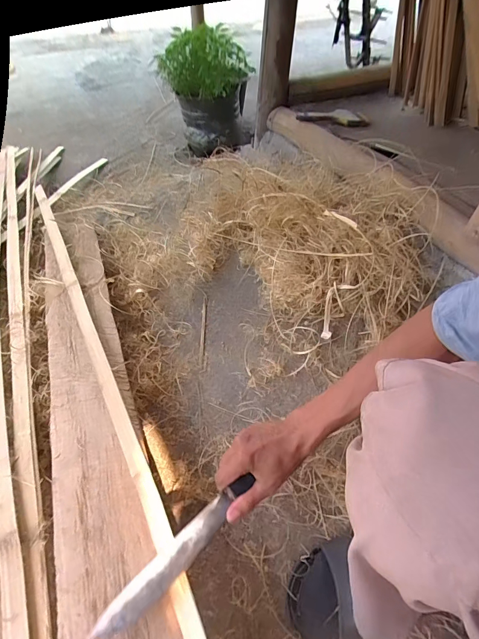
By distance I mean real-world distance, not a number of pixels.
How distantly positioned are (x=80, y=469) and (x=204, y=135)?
117.9 centimetres

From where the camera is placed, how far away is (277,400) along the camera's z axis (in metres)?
0.654

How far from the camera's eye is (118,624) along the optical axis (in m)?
0.348

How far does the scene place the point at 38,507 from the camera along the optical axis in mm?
473

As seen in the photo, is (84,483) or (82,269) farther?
(82,269)

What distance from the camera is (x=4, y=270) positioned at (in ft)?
2.701

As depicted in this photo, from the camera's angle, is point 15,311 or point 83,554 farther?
point 15,311

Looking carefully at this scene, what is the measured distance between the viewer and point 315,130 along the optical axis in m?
1.000

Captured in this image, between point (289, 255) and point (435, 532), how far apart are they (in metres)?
0.723

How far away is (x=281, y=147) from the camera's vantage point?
1.100 metres

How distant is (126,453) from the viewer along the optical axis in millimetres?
490

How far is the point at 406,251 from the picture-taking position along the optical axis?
2.436 feet

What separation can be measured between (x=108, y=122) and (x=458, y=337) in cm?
170.3

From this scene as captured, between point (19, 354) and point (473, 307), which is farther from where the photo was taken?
point (19, 354)

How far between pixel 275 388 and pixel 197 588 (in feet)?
1.084

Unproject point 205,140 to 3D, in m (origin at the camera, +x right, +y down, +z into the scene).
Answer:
(-0.126, -0.659, 1.282)

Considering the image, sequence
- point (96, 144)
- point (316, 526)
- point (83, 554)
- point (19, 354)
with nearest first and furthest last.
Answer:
1. point (83, 554)
2. point (316, 526)
3. point (19, 354)
4. point (96, 144)

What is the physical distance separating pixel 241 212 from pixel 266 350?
0.395 metres

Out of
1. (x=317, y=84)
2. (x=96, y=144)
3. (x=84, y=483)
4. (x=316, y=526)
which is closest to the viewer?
(x=84, y=483)

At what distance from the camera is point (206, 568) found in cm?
48.8

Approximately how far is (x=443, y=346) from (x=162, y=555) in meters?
0.396

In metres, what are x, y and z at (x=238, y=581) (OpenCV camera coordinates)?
(-0.001, 0.356, 0.473)

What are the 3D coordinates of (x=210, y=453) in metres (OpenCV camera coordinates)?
(-0.048, 0.226, 0.586)
